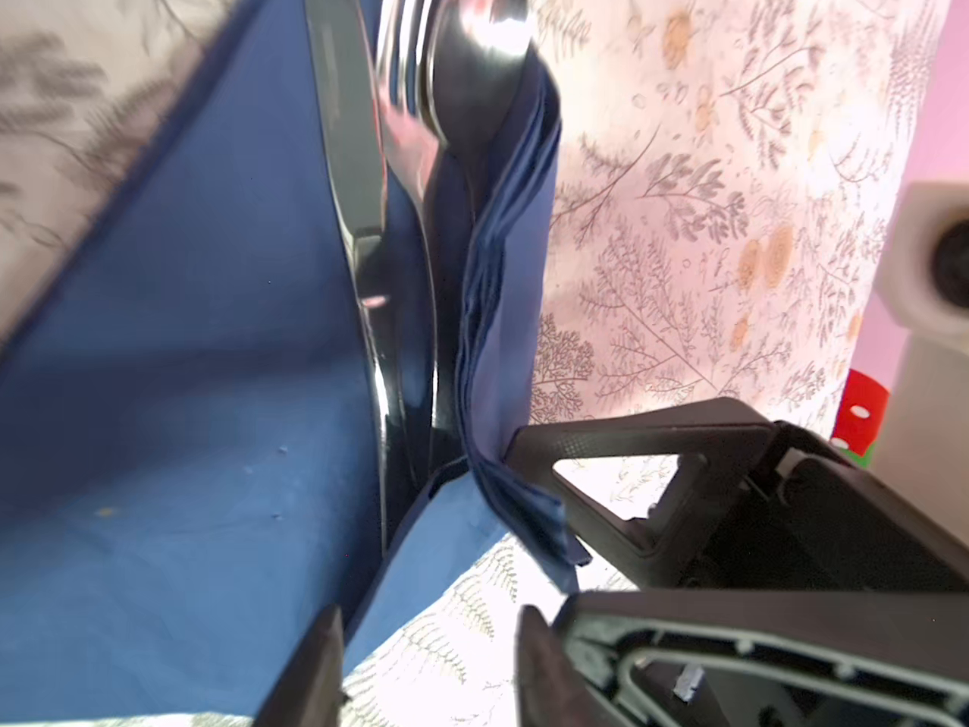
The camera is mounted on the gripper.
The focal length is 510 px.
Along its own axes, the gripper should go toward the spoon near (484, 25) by 1.7 centimetres right and 9.7 centimetres up.
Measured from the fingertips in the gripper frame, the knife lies 2.1 centimetres left, 10.0 centimetres up and 7.7 centimetres forward.
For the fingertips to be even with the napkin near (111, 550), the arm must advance 2.3 centimetres.
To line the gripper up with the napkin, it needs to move 7.1 centimetres left.
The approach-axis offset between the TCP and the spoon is 9.9 centimetres.
